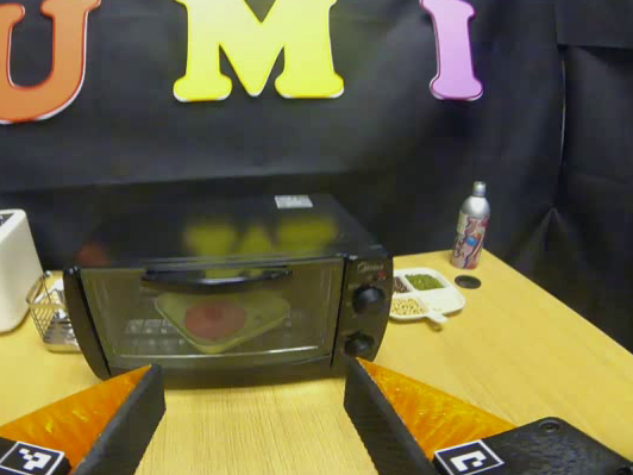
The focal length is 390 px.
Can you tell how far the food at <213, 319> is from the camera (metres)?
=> 0.354
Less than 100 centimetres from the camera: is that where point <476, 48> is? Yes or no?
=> yes
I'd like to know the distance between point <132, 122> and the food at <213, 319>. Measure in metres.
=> 0.465
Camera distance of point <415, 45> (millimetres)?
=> 700
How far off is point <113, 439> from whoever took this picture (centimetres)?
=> 8.5
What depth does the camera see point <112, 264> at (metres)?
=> 0.305
